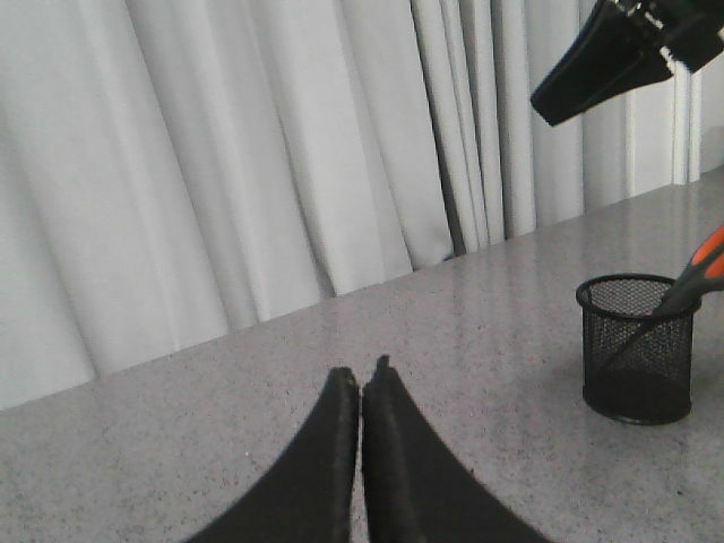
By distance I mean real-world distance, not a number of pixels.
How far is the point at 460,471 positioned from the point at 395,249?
0.735 metres

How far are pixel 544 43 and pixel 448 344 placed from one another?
1.879 ft

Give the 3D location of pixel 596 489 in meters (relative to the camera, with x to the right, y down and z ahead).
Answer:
(0.160, 0.164, 0.386)

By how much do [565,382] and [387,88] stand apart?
0.469 meters

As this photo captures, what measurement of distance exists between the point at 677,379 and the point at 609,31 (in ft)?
0.901

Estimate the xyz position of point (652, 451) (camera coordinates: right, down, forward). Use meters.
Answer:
(0.212, 0.148, 0.413)

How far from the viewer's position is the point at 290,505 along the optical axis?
0.219 feet

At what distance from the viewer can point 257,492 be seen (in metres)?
0.070

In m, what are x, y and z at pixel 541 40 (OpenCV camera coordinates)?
(0.290, -0.340, 0.913)

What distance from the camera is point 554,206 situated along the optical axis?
3.300ft

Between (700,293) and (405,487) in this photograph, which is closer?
(405,487)

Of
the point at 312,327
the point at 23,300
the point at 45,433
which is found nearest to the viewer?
the point at 45,433

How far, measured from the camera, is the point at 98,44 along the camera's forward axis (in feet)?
1.816

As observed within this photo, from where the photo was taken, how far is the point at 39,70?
22.39 inches

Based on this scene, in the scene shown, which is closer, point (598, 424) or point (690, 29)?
point (690, 29)

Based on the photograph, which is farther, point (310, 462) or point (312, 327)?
point (312, 327)

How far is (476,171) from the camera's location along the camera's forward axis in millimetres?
858

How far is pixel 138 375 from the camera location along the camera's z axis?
63.2 centimetres

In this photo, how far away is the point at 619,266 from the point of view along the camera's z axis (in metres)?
0.748

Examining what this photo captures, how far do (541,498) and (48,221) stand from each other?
1.805ft

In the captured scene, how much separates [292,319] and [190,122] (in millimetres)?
271

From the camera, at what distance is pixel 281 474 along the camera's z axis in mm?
74

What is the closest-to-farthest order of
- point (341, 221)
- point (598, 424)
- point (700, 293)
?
point (700, 293)
point (598, 424)
point (341, 221)
